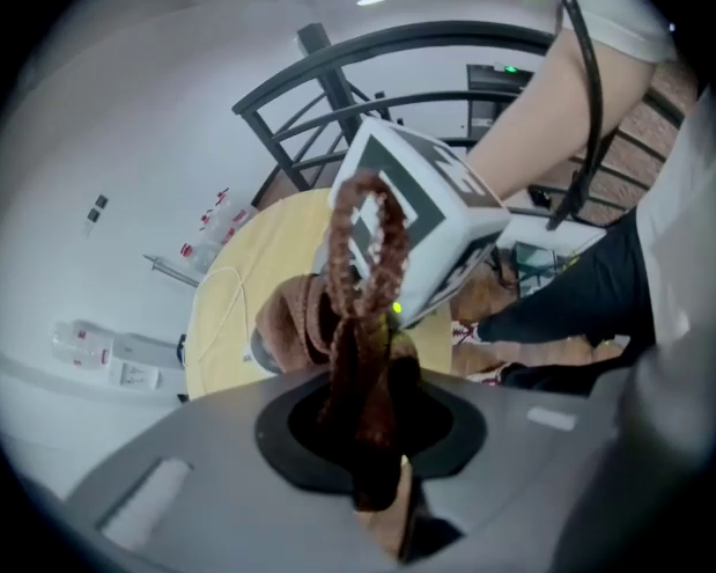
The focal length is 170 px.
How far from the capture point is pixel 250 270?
337 mm

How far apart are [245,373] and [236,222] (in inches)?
71.61

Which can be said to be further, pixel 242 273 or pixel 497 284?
pixel 497 284

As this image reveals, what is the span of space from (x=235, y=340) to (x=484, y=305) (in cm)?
102.2

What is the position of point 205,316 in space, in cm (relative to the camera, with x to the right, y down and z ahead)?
(-36.5, 7.6, 34.1)

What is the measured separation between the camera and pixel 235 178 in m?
1.440

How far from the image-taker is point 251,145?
4.909ft

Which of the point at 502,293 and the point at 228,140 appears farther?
the point at 228,140

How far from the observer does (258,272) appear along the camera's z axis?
324 mm

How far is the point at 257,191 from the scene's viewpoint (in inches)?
67.04

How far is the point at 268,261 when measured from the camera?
0.328m

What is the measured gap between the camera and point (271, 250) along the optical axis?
33.8 cm

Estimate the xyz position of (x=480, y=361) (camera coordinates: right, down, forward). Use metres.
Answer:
(0.576, 0.363, 0.694)

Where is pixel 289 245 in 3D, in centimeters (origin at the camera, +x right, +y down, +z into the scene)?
(-13.2, -7.8, 32.0)

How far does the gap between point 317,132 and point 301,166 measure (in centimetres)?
47.6

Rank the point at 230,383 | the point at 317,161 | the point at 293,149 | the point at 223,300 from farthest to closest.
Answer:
1. the point at 293,149
2. the point at 317,161
3. the point at 223,300
4. the point at 230,383

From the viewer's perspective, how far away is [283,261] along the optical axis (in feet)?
1.017

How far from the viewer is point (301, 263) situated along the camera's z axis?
29.2 centimetres

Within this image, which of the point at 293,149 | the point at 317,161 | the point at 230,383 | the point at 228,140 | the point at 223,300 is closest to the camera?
the point at 230,383

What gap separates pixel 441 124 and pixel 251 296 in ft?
13.346

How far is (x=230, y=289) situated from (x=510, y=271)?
124.6cm

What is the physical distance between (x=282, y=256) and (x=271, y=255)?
0.118 ft

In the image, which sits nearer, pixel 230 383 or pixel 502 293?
pixel 230 383
